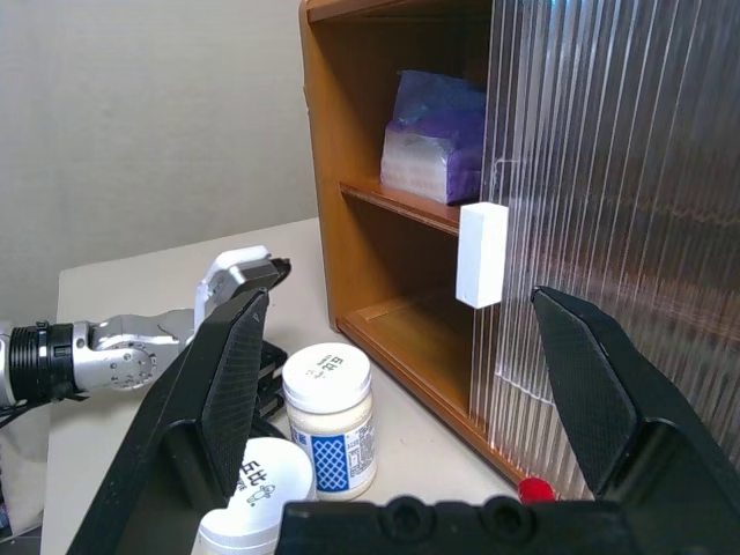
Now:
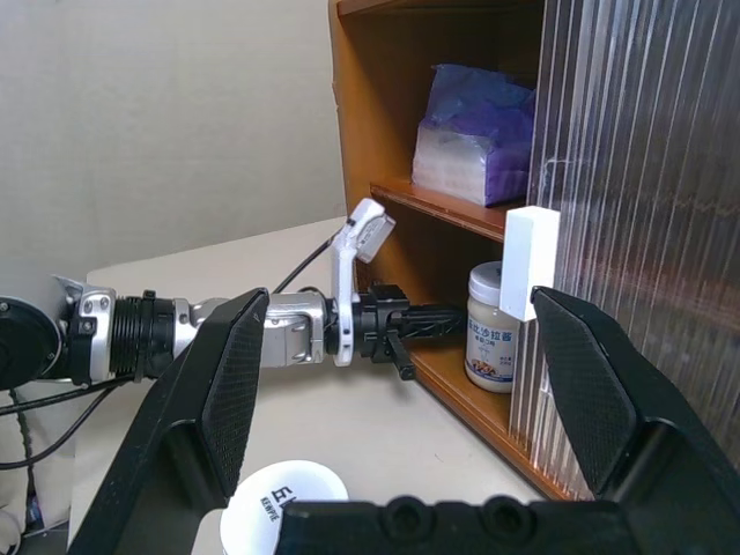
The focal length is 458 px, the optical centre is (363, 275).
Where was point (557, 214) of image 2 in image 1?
[506, 209]
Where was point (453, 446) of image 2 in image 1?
[418, 432]
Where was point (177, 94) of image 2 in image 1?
[152, 94]
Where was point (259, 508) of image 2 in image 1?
hidden
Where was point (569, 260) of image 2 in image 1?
[517, 252]
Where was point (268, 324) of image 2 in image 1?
hidden
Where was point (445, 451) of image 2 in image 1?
[411, 436]
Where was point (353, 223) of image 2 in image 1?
moved
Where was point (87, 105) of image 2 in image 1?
[59, 104]
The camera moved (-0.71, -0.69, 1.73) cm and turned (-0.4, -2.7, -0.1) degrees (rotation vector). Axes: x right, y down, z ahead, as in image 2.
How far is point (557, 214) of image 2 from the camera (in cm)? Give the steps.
In image 1: (506, 209)
Lens distortion: small
Without the rotation = (506, 209) rotated by (0.4, 2.7, 0.1) degrees = (530, 205)
Disparity in x = 530 - 557 = -27 px
Pixels from centre = 530 - 363 = 167 px
Depth = (focal length * move right - pixels from centre * move ahead) / disparity = (458 * (-0.71) - 167 * 1.73) / (-27) = (-325.18 - 288.91) / (-27) = -614.09 / (-27) = 22.7 cm
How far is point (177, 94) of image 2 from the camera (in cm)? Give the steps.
In image 1: (152, 94)
Lens distortion: small
Without the rotation = (152, 94) rotated by (0.4, 2.7, 0.1) degrees = (177, 94)
Disparity in x = 177 - 177 = 0 px, too small to triangulate
Depth: about 88.3 cm
